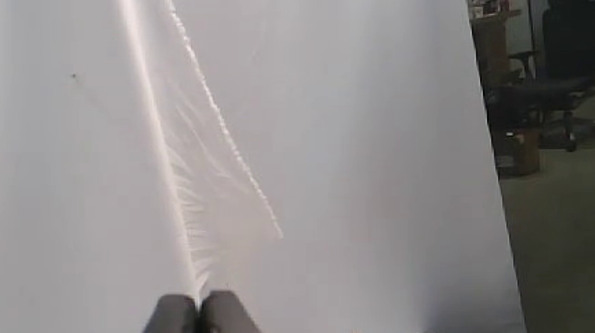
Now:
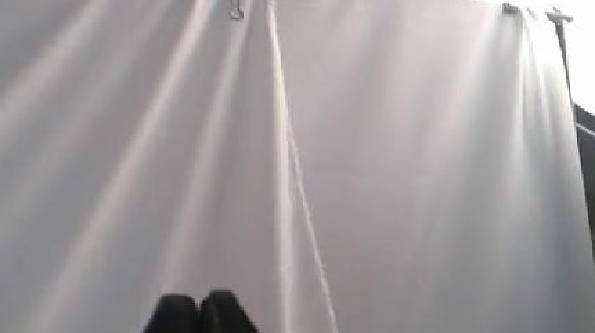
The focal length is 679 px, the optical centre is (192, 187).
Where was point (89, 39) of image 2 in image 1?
out of view
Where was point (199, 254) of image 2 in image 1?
[22, 29]
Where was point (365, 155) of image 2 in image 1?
out of view
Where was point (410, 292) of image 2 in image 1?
[279, 26]
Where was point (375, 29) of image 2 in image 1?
out of view
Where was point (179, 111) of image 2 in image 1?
out of view
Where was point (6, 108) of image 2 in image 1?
out of view
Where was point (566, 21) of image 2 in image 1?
out of view
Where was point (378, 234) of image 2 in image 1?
out of view
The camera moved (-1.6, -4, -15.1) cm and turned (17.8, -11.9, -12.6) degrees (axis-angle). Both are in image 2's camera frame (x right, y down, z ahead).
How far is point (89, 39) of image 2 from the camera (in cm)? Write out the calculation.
Match in image 1: out of view, so can't triangulate
Depth ≈ 76.3 cm
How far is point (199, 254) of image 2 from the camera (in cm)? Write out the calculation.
Match in image 1: (22, 29)
Lens distortion: small
Without the rotation = (22, 29) rotated by (-17.8, 11.9, 12.6) degrees = (183, 227)
Disparity in y = 227 - 254 = -27 px
Pixels from centre = 227 - 187 = 40 px
Depth = (focal length · move down - pixels from centre · move ahead) / disparity = (679 · (-4) - 40 · (-15.1)) / (-27) = (-2716 - (-604)) / (-27) = -2112 / (-27) = 78.2 cm
